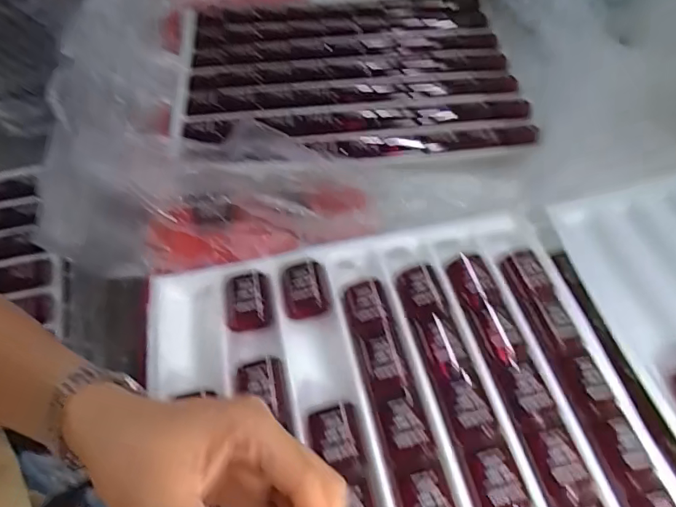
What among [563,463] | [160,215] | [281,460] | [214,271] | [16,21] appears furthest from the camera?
[16,21]

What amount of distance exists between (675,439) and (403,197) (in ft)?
0.902

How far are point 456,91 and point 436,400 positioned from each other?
365 millimetres

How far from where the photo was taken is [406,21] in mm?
626

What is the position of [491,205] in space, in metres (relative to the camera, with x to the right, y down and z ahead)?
(0.134, -0.042, 0.421)

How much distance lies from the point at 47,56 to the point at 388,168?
133.6 centimetres

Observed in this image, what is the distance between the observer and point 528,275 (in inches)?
14.20

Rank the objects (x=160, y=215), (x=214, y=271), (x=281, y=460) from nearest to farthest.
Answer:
(x=281, y=460) → (x=214, y=271) → (x=160, y=215)

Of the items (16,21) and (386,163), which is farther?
(16,21)

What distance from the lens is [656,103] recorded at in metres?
0.491

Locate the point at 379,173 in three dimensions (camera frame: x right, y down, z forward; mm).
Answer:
(39, -76, 458)

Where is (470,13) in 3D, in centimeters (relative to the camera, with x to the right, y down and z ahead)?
(16.3, -29.6, 59.0)

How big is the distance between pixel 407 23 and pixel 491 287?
42.2 cm

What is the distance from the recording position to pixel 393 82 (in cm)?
56.6

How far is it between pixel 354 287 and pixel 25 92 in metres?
1.531

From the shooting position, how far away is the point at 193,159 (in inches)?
16.71

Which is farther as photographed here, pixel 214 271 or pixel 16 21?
pixel 16 21

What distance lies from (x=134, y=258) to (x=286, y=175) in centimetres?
15.7

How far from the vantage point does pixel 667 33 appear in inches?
18.09

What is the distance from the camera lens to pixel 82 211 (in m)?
0.461

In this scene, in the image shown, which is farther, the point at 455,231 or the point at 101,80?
the point at 101,80

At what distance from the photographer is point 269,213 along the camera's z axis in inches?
17.30

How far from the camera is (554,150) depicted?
1.523 feet
